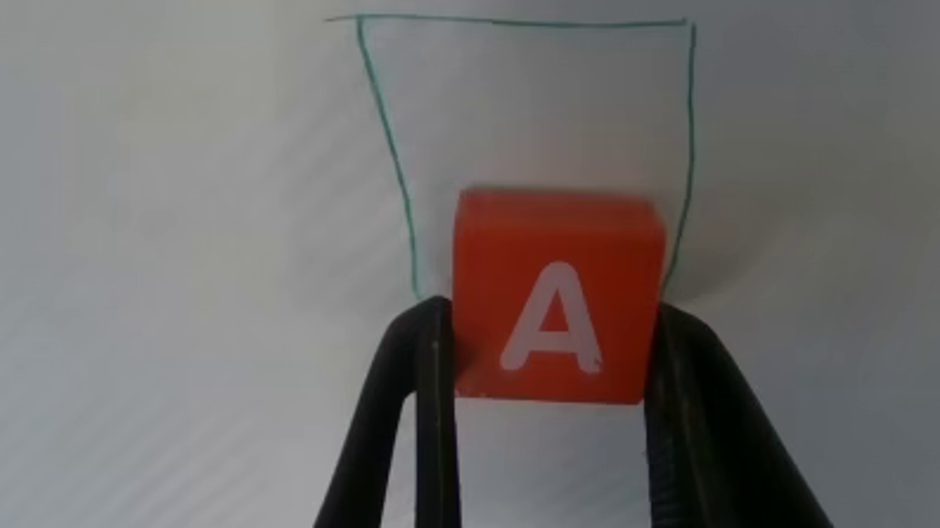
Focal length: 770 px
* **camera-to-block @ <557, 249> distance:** 10.6 centimeters
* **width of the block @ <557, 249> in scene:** 2.9 centimeters
